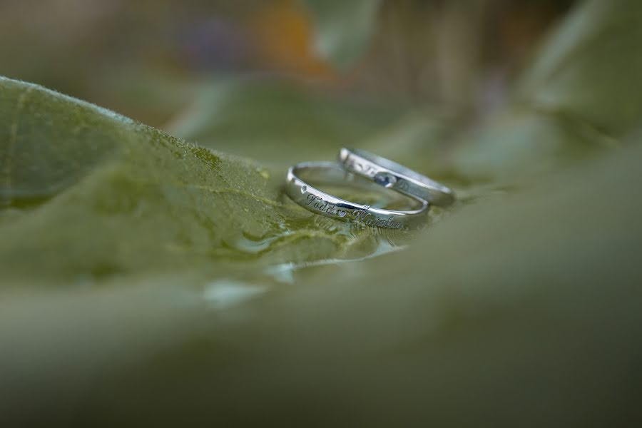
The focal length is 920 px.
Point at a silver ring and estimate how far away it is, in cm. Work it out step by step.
Pixel: (342, 205)
Edge pixels: (287, 182), (422, 220)
Size in the image = √((422 - 287)² + (220 - 182)²) = 140 px
Physical size ≈ 2.1 cm
Depth = focal length · physical size / size in the image = 920 · 2.1 / 140 = 13.8 cm
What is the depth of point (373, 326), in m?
0.093
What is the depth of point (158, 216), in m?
0.109
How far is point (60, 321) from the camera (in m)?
0.093
